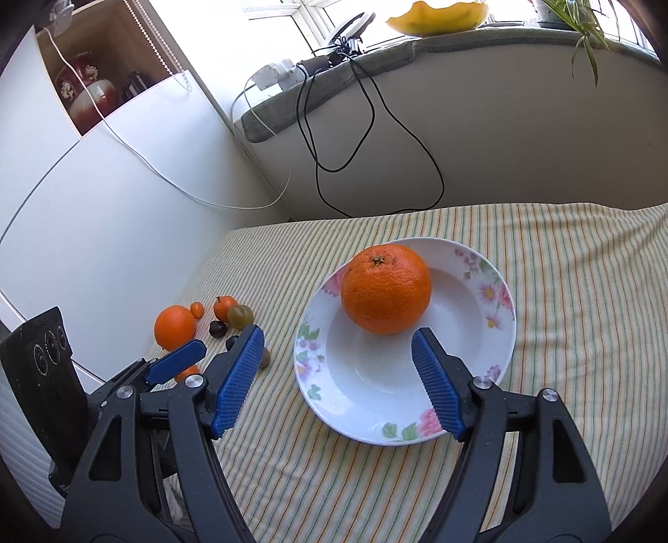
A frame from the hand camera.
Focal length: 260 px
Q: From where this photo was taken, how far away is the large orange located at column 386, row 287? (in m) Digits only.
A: 0.176
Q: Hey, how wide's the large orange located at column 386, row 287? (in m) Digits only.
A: 0.069
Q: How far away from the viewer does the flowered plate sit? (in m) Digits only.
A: 0.191
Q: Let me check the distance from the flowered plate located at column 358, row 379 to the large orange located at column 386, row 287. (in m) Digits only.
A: 0.080
